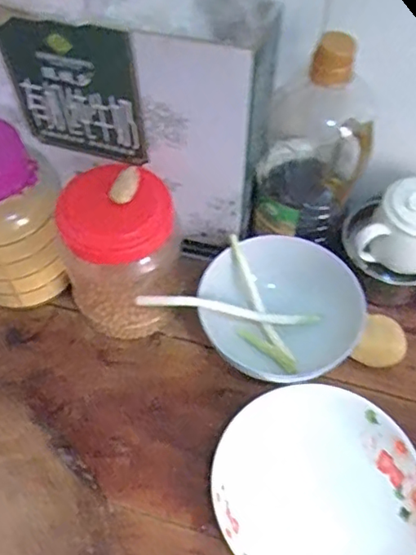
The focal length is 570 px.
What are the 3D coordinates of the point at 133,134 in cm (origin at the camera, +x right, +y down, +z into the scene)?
(-7.7, -14.8, 59.1)

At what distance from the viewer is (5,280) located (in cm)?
64.3

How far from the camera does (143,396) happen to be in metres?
0.648

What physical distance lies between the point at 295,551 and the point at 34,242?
0.409 metres

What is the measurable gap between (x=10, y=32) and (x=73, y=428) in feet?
1.336

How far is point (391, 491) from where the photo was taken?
0.579 meters

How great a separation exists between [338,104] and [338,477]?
0.398 m

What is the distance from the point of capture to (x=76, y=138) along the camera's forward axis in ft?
2.041

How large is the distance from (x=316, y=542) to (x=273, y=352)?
191 millimetres

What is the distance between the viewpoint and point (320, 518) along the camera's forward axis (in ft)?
1.862

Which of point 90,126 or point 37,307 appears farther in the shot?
point 37,307

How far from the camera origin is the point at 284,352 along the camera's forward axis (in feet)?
2.067

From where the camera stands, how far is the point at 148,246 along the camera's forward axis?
1.842 feet

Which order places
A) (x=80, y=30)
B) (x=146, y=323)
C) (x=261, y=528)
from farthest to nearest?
(x=146, y=323) → (x=261, y=528) → (x=80, y=30)

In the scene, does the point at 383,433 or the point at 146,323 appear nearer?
the point at 383,433

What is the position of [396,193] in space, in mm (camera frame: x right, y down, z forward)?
(210, -93, 647)

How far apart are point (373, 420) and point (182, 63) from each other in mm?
397

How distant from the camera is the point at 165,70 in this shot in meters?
0.504

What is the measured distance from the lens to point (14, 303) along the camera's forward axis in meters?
0.678

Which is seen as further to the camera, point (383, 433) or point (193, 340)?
point (193, 340)

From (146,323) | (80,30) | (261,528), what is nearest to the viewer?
(80,30)

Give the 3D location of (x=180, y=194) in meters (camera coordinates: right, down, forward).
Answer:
(-0.031, -0.093, 0.640)

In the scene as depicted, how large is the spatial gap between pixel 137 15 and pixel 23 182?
20.5 centimetres
